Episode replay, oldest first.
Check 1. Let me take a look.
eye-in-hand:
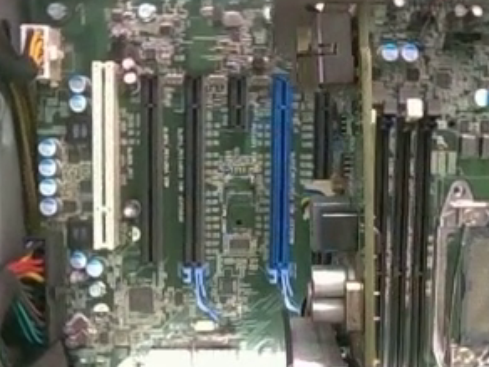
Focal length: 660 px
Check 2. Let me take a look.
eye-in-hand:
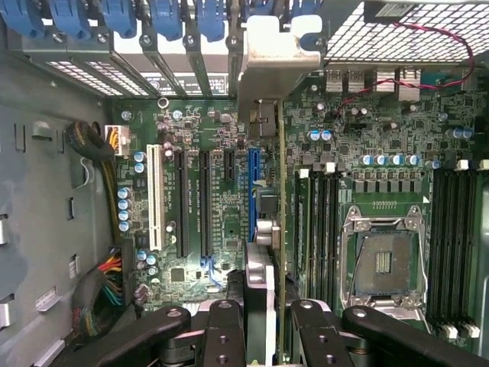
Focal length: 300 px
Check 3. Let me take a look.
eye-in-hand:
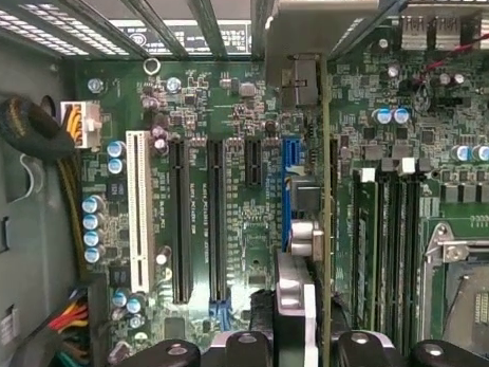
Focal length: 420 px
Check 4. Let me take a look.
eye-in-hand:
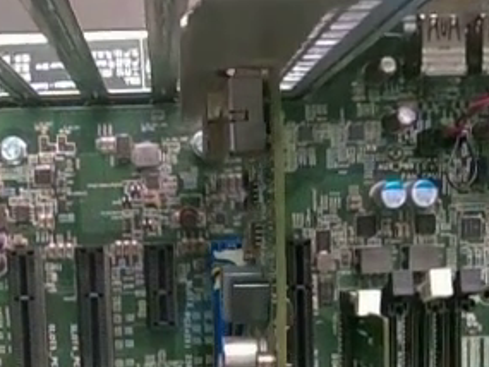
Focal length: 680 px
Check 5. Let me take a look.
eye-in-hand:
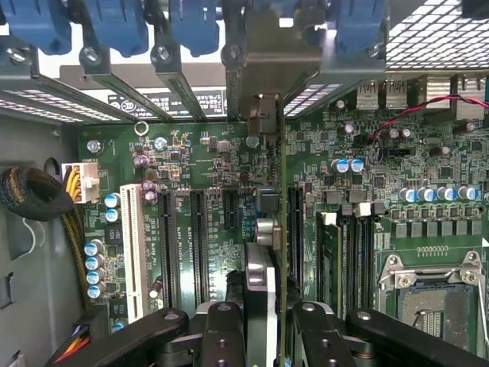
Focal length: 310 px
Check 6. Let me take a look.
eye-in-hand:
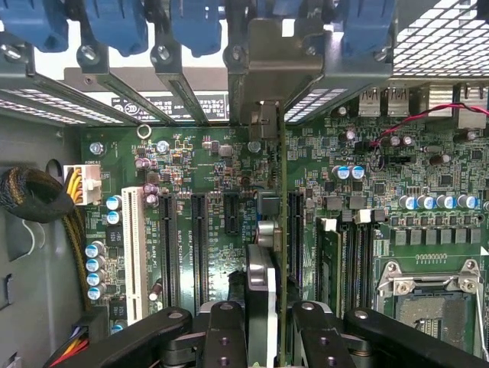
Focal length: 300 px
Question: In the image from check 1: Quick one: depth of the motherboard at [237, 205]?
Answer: 0.315 m

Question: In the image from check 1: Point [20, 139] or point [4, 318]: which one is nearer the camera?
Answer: point [4, 318]

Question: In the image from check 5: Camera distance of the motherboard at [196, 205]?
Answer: 0.197 m

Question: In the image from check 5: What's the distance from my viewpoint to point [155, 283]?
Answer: 0.198 m

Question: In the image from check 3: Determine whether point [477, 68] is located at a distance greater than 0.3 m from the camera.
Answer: no

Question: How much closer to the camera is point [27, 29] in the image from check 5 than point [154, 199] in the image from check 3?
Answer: 0.155 m

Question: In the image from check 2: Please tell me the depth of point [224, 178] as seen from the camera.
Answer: 0.251 m

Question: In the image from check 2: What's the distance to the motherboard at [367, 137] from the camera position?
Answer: 0.256 m

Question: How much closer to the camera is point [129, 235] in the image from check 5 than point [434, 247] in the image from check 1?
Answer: 0.128 m

